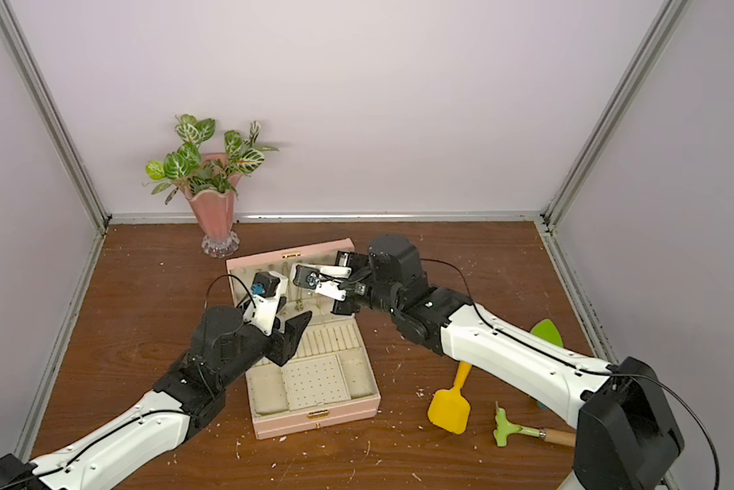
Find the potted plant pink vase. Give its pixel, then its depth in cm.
(209, 181), 103.4 cm
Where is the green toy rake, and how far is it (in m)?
(504, 427), 0.888 m
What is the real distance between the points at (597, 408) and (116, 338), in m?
0.889
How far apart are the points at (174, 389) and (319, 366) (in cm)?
33.9
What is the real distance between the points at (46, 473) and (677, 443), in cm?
61.9
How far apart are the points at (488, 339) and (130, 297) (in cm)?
81.6
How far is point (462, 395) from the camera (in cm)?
92.6
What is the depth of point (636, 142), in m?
0.962
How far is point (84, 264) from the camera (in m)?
1.219
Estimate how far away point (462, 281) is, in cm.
111.4
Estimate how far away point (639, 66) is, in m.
0.917
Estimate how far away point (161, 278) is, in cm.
112.8
